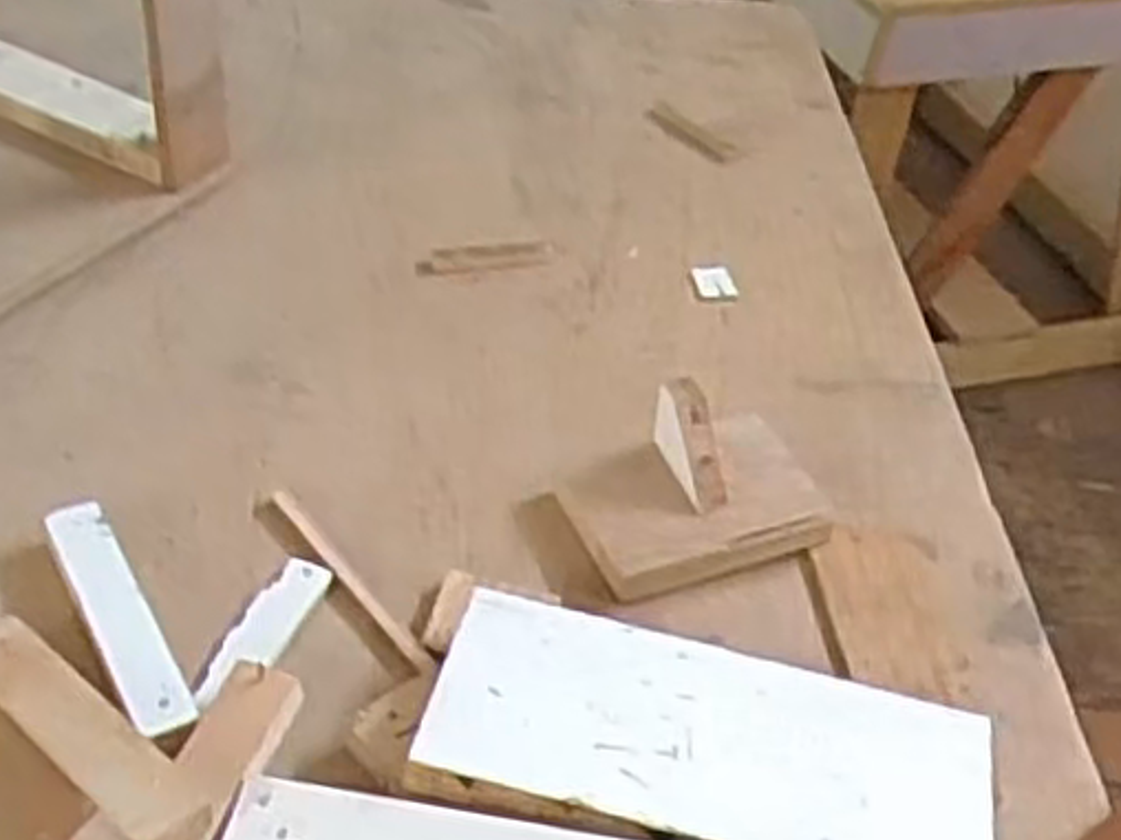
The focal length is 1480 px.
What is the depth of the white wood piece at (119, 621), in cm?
62.9
